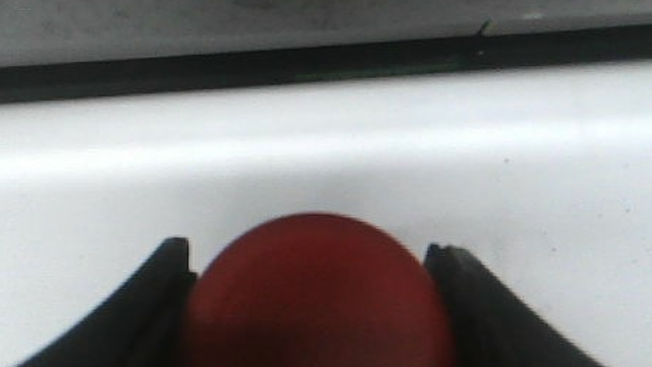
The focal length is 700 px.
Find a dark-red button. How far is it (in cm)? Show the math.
Location: (315, 357)
Opposite edges: (182, 361), (452, 361)
Span in pixels = 452 − 182 = 270 px
Actual span ≈ 3.7 cm
Depth = focal length × actual span ÷ span in pixels = 700 × 3.7 ÷ 270 = 9.6 cm
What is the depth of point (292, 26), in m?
0.125
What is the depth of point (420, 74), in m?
0.185
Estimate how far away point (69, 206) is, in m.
0.173
